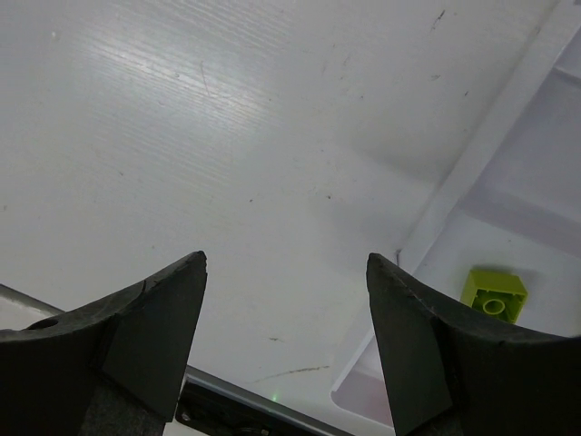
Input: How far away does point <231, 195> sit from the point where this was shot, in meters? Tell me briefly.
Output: 0.265 m from the camera.
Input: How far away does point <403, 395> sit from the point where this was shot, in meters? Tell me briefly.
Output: 0.096 m from the camera.
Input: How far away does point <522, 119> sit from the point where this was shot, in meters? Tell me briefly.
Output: 0.198 m from the camera.
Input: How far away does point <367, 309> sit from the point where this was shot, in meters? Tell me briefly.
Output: 0.286 m from the camera.
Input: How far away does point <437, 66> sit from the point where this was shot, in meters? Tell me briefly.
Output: 0.198 m from the camera.
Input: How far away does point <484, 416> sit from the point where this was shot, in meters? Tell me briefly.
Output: 0.061 m from the camera.
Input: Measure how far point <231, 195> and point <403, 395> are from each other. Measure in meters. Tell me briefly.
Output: It comes to 0.197 m.
